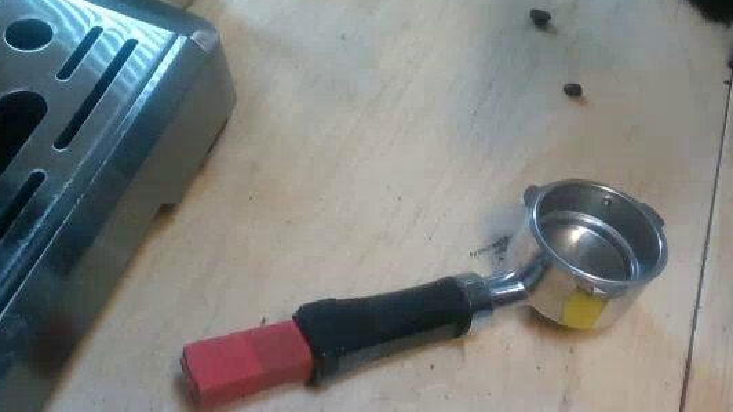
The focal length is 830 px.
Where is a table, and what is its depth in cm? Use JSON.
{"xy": [403, 126], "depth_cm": 42.4}
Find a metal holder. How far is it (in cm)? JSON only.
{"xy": [403, 325], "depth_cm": 33.2}
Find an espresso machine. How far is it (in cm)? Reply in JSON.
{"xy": [3, 194], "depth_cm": 30.4}
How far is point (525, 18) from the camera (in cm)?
47.9
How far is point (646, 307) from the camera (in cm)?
38.0
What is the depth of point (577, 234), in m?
0.37
